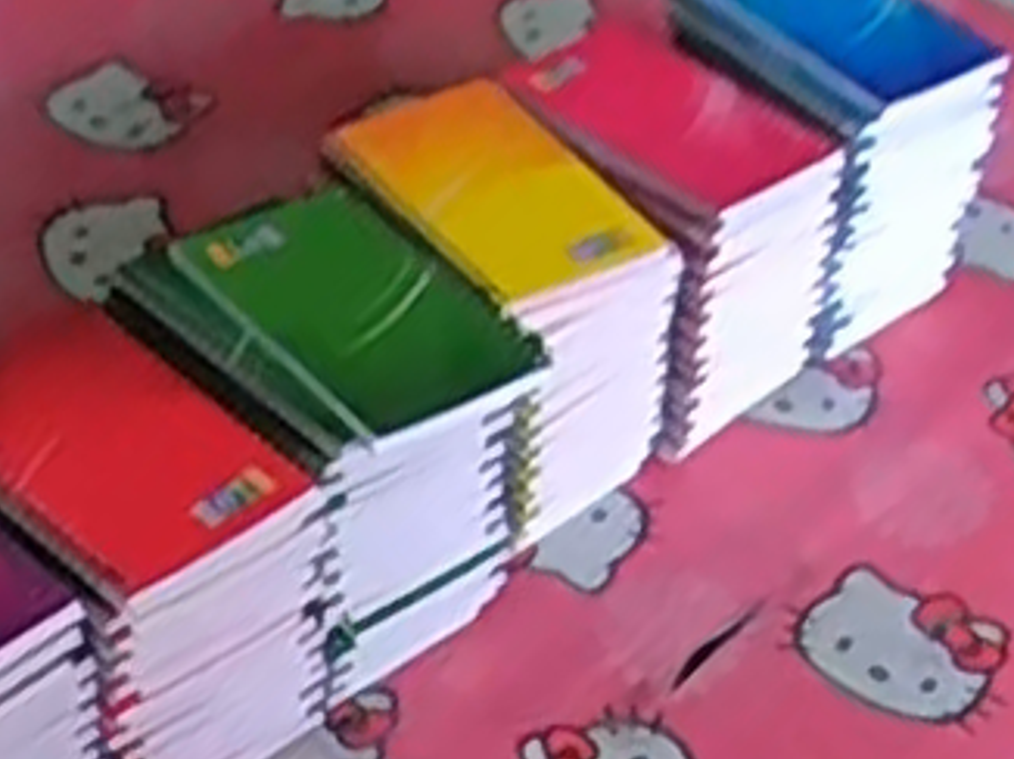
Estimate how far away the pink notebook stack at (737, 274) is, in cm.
86.0
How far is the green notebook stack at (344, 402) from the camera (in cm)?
74.2
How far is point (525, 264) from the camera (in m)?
0.75
